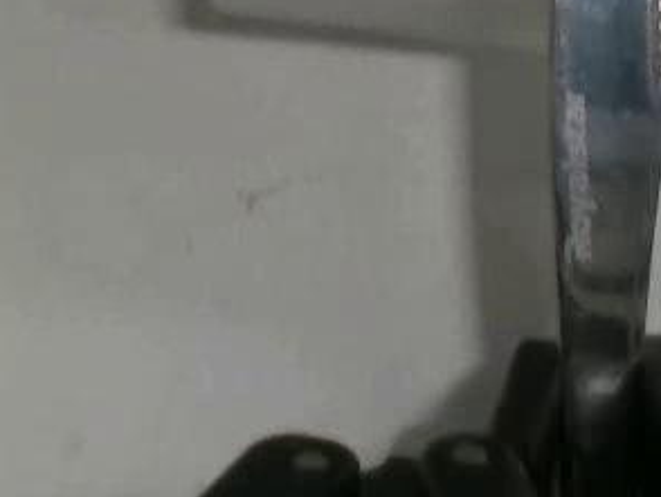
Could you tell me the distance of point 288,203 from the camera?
0.209 meters

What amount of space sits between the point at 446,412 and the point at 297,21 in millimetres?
65

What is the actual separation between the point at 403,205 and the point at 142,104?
0.142ft

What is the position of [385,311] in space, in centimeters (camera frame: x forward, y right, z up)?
(20.7, 0.8, -1.0)

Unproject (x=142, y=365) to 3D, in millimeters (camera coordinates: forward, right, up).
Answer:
(201, -28, -17)

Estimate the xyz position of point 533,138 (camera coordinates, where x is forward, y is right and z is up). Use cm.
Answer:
(21.5, 3.2, 1.8)

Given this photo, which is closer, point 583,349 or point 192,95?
point 583,349

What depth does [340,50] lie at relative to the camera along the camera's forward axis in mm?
214

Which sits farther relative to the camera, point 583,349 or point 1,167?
point 1,167

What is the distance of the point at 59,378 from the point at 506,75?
0.084 meters

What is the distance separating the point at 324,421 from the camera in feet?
0.667

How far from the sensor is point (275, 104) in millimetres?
211

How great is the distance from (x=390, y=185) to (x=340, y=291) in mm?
19

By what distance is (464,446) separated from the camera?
144 mm

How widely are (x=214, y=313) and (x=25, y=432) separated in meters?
0.032

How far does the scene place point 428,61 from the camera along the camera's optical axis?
0.216 meters

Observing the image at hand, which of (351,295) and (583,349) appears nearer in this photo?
(583,349)

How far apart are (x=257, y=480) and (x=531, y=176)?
9.2 cm

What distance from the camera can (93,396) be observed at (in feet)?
0.655

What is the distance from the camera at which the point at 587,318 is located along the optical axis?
0.178m

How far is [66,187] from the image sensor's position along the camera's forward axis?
205 mm
